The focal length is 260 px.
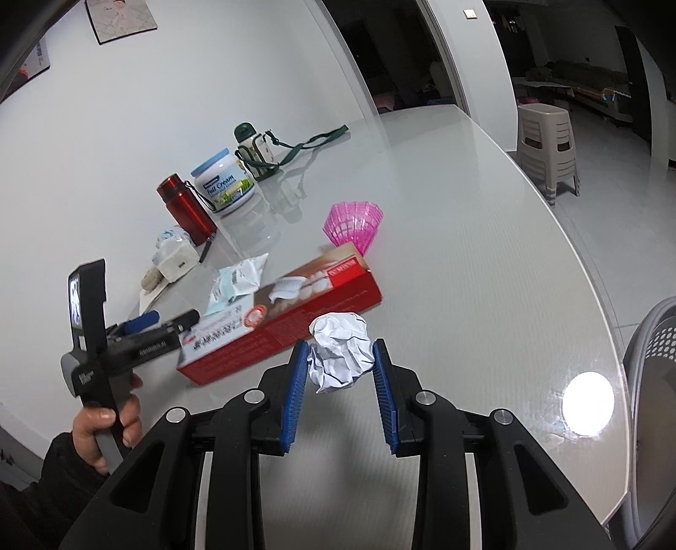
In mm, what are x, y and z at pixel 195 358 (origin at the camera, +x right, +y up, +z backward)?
(-135, -66, -212)

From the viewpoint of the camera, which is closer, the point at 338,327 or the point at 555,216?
the point at 338,327

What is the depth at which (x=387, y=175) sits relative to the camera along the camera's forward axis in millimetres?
403

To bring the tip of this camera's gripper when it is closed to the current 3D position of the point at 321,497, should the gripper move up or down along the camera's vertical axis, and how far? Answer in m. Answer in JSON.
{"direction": "down", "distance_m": 0.097}

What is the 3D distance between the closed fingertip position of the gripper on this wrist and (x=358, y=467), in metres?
0.076

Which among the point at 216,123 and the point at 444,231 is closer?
the point at 444,231

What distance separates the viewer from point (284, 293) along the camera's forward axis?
22.2 cm

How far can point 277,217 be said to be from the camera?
0.460 meters

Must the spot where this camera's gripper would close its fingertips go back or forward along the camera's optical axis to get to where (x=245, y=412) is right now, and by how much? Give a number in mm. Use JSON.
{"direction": "back", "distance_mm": 58}

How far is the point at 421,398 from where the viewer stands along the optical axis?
7.5cm

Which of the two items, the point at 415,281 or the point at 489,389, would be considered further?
the point at 415,281

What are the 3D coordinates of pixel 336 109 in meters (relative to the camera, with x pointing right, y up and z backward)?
(-0.026, 1.453, -1.750)

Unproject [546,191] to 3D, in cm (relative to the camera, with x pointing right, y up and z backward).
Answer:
(126.3, 59.2, -112.5)

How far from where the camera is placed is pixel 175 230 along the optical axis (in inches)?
20.08

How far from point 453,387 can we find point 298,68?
2.112m

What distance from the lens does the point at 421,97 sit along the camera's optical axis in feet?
10.029

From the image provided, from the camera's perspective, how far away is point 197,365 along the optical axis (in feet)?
0.708

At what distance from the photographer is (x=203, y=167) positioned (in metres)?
0.549

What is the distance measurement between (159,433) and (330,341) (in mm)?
78

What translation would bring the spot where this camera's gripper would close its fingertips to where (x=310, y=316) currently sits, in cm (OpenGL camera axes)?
(-2.4, 1.5, -7.9)

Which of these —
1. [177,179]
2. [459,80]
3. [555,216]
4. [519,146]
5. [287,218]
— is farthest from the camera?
[459,80]

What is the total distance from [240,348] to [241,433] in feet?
0.550

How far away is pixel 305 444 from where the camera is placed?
0.159m

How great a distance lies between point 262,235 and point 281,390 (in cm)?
38.5

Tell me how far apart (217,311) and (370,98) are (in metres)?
2.315

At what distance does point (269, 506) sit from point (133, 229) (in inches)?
29.08

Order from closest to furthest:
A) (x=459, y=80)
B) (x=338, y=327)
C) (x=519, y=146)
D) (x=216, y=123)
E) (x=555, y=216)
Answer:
(x=338, y=327) < (x=555, y=216) < (x=216, y=123) < (x=519, y=146) < (x=459, y=80)
